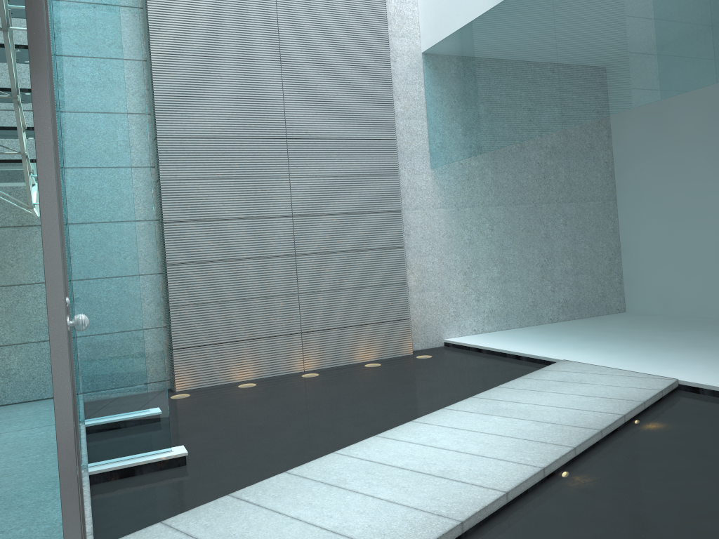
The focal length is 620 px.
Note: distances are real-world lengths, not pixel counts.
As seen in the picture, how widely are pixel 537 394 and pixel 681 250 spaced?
3461mm

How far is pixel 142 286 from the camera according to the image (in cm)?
284

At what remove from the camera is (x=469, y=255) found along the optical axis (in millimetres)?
5866

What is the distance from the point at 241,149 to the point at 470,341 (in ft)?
8.37

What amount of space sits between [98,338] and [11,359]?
77.2 inches

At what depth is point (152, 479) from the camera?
2.68 meters

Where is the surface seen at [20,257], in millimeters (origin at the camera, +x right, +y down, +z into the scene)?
(-2344, 69, 4297)

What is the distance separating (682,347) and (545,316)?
6.03 feet

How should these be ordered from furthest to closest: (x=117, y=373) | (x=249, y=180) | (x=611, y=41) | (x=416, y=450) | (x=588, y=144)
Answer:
(x=588, y=144) → (x=249, y=180) → (x=611, y=41) → (x=117, y=373) → (x=416, y=450)

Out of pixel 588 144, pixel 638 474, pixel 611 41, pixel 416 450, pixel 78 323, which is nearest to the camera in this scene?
pixel 78 323

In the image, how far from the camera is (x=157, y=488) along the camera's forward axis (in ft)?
8.43

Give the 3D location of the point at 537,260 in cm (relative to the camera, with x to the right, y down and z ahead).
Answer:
(177, 12, 620)

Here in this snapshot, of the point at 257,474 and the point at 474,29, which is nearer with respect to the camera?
the point at 257,474

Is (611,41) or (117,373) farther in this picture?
(611,41)

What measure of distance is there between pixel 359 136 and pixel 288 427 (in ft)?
8.88

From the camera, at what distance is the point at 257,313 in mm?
4797

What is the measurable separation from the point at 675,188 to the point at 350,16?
351cm

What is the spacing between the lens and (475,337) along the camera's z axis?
570cm

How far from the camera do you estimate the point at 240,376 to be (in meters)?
4.72

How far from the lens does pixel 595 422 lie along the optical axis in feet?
9.20

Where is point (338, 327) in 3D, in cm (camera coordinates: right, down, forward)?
(-17, 65, 508)

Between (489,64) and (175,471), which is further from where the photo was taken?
(489,64)

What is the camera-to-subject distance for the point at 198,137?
4666mm
